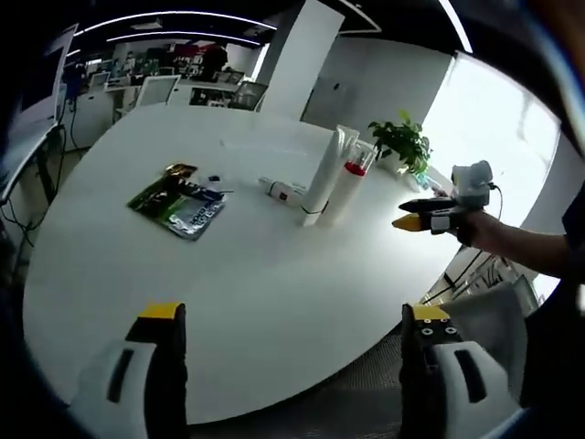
[request] Is the round white table at <274, 274> or is point <279, 86> the farther one from the camera?
(a) point <279, 86>
(b) the round white table at <274, 274>
[reply] a
[request] 62 centimeters: is the potted plant at <402, 146> farther than that from the camera?
(a) Yes
(b) No
[reply] a
[request] the green packet at <178, 206> or the small white tube at <281, 190> nearer to camera
(a) the green packet
(b) the small white tube
[reply] a
